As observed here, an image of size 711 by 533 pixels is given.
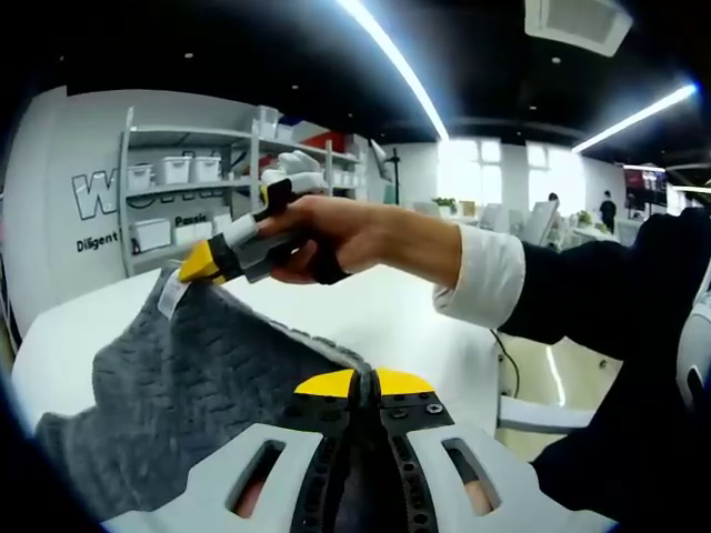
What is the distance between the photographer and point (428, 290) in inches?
20.27

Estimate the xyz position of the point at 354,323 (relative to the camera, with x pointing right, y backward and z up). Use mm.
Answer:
(-8, -383, -96)

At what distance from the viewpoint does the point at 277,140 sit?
2.485 meters

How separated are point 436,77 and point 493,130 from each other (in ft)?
8.112

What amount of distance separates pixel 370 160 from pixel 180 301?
19.046 feet

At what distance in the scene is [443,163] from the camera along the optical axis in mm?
5029

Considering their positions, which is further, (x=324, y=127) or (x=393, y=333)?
(x=324, y=127)

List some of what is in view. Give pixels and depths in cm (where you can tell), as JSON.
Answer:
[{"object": "small white label", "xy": [172, 294], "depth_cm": 17.5}, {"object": "grey knitted towel", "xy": [167, 401]}, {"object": "white table", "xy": [389, 311], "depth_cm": 42.1}]

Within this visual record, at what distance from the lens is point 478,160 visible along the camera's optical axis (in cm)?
463.5

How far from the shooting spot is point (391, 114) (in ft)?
13.002

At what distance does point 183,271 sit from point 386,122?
5265 mm

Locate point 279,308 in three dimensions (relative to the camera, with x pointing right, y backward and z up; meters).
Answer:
(-0.158, -0.441, -0.084)

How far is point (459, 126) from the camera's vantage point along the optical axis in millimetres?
4166

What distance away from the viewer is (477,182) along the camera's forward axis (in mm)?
4758

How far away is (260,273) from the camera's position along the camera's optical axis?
0.226 m

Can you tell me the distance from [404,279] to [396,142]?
5790 mm

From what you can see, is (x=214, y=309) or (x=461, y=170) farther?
(x=461, y=170)
